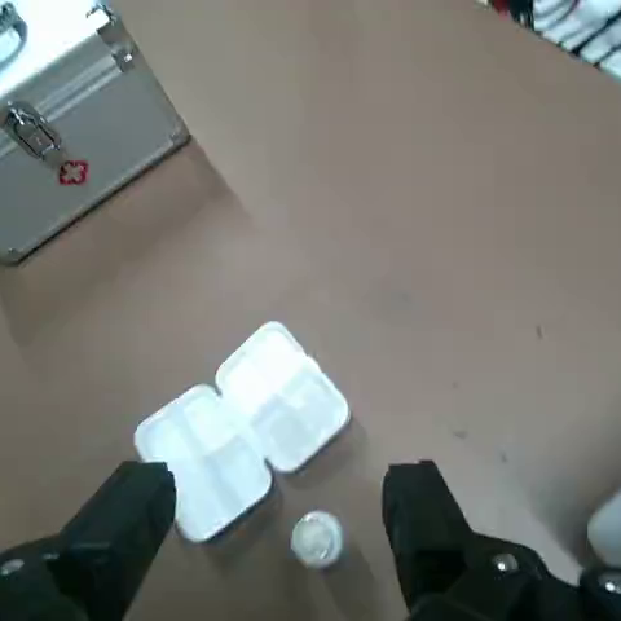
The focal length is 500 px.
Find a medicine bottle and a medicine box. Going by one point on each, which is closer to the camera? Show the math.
Medicine bottle: pixel (317, 538), depth ≈ 32.2 cm
Medicine box: pixel (243, 428), depth ≈ 39.9 cm
Comparison: 32.2 < 39.9
Closer: medicine bottle
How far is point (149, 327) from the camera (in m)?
0.48
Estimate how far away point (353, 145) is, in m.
0.51
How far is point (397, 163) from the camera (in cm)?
48.7
